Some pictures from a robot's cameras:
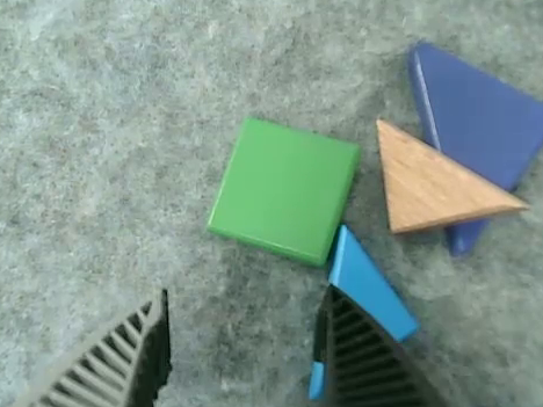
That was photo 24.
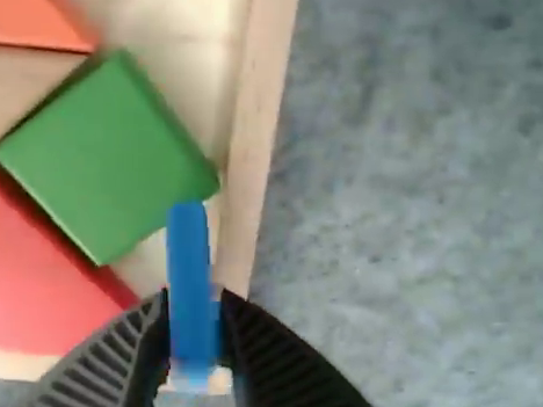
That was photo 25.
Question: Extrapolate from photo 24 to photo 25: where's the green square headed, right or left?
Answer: left

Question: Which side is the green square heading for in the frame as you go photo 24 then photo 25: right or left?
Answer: left

